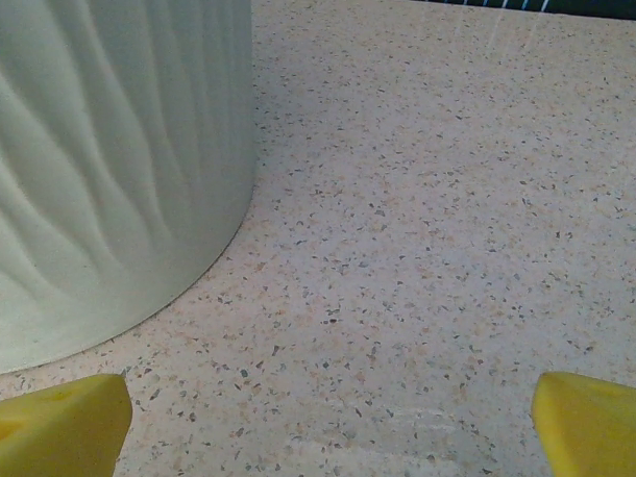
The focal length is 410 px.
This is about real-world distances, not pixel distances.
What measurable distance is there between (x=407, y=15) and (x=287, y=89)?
6.29 inches

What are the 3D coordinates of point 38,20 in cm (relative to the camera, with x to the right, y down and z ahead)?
(-5.8, -4.6, 8.6)

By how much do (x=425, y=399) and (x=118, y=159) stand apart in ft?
0.45

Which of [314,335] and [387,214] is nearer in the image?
[314,335]

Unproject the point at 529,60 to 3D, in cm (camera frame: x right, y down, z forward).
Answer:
(16.8, -14.2, 32.2)

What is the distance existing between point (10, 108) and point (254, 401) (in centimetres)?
12.1

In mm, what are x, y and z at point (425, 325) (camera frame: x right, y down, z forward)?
(47, 38, 178)

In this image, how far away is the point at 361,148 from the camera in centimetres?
25.0

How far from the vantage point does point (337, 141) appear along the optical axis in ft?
0.83

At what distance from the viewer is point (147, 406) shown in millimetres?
154

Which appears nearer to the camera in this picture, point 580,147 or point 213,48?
point 213,48

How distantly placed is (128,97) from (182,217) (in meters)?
0.05

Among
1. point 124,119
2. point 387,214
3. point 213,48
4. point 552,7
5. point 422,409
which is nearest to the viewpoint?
point 124,119

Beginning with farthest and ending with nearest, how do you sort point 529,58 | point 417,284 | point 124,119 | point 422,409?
point 529,58 → point 417,284 → point 422,409 → point 124,119

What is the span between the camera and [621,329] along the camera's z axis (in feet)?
0.59

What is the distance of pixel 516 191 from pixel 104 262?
0.691 ft

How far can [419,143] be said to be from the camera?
25.5 cm

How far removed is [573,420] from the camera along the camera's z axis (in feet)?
0.26

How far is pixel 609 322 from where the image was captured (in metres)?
0.18

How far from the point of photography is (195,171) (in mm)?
151

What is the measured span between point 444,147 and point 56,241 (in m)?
0.21

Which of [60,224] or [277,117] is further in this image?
[277,117]

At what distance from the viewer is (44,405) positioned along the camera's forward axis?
0.246ft
